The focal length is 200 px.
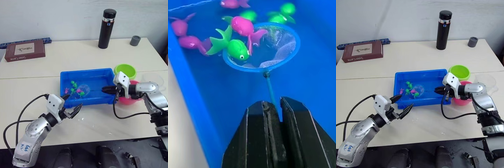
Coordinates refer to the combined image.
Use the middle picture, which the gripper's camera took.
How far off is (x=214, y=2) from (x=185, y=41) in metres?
0.075

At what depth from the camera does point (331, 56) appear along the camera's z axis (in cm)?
20.8

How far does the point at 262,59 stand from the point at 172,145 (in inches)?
4.23

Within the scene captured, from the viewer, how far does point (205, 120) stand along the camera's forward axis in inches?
4.18

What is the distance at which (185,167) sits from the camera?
0.506 ft

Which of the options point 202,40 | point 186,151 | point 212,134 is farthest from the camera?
point 202,40

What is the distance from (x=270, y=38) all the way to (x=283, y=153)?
148 mm

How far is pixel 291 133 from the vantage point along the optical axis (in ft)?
0.217

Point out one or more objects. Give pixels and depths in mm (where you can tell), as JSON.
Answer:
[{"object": "toy fish", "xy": [237, 48], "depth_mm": 182}, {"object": "small net", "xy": [262, 46]}, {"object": "pink fish", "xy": [242, 25], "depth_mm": 193}]

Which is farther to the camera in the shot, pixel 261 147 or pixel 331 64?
pixel 331 64

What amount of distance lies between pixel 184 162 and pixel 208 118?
72mm

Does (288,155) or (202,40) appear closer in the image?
(288,155)

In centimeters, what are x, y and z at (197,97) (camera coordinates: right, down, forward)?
(-3.1, 0.8, 11.5)

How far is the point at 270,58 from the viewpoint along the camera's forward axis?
188 millimetres

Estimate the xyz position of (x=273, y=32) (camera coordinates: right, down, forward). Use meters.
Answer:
(0.021, -0.050, 0.193)

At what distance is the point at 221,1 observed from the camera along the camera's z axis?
9.67 inches

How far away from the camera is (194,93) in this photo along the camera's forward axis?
0.381 feet

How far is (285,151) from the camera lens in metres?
0.061
